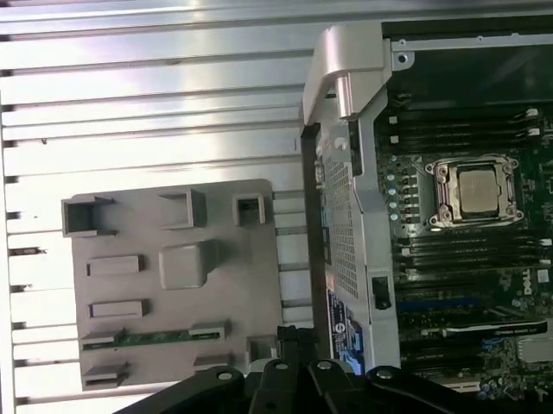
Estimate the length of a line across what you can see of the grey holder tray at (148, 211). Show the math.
Real size ≈ 21.6 cm
Opposite edges: (74, 293), (278, 275)
Size in the image = sqrt((278 - 74)^2 + (293 - 275)^2) = 205 px
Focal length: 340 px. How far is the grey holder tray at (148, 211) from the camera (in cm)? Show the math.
Depth = focal length * real size / size in the image = 340 * 21.6 / 205 = 35.8 cm
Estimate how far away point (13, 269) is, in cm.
36.6
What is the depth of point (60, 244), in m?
0.370
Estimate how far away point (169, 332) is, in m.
0.360
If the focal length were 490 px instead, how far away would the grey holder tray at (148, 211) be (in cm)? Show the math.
Depth = focal length * real size / size in the image = 490 * 21.6 / 205 = 51.6 cm
